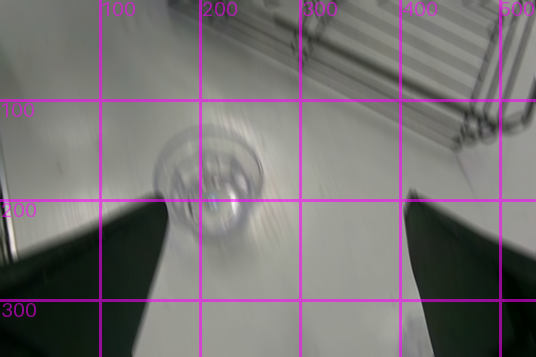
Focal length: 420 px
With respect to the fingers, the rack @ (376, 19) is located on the right.
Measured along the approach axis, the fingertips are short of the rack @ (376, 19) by 14.6 in.
